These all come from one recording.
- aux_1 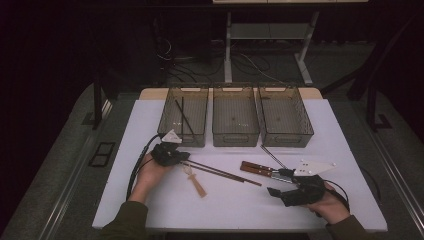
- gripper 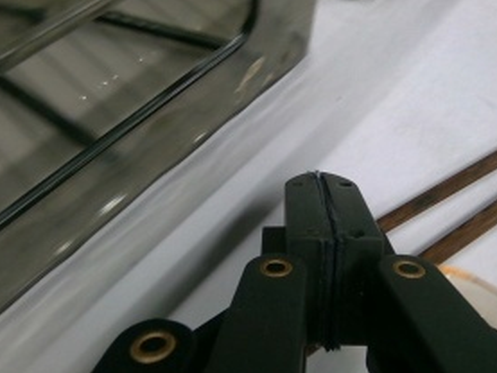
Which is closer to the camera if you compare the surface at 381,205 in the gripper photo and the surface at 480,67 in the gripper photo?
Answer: The surface at 381,205 in the gripper photo is in front.
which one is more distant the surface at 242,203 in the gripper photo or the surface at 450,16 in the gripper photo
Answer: It's the surface at 450,16 in the gripper photo.
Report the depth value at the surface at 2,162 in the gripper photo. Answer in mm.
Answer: 124 millimeters or so.
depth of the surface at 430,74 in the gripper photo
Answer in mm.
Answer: Around 137 millimeters.
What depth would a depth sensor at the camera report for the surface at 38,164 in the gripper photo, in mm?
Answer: I'd say 124 millimeters.
